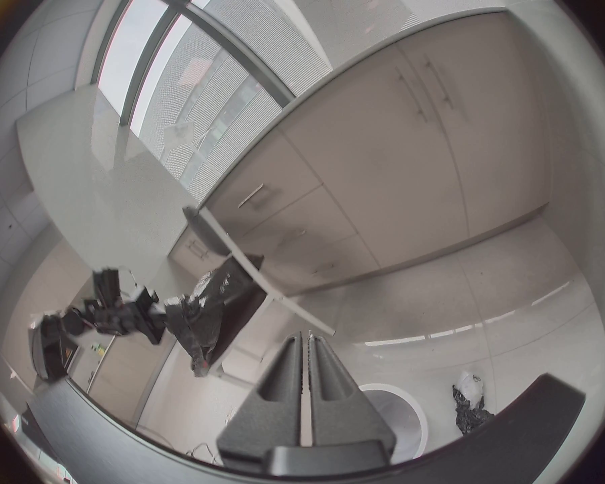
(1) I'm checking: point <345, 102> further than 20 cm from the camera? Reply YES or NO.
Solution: YES
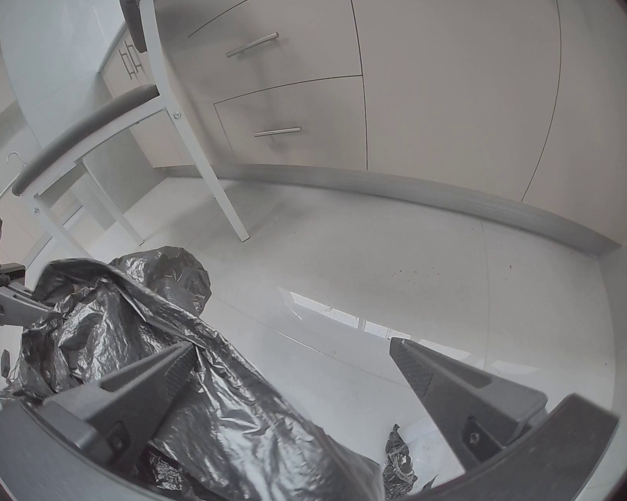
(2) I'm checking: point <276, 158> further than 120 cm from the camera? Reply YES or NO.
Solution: NO
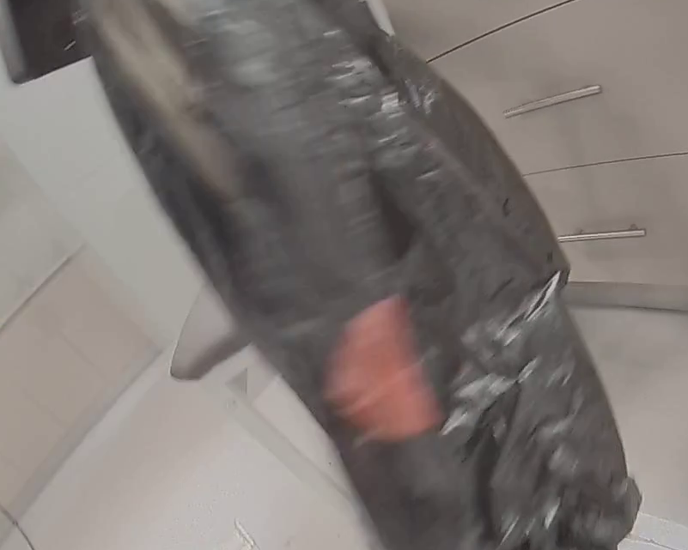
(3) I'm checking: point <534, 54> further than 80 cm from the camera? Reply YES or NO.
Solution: NO
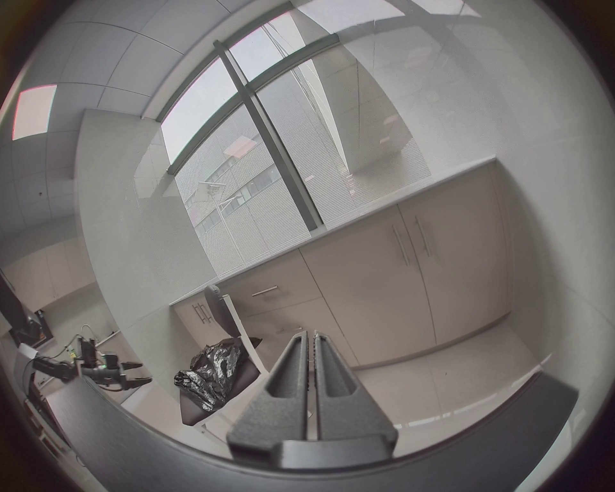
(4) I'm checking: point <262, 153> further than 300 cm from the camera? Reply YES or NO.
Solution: NO
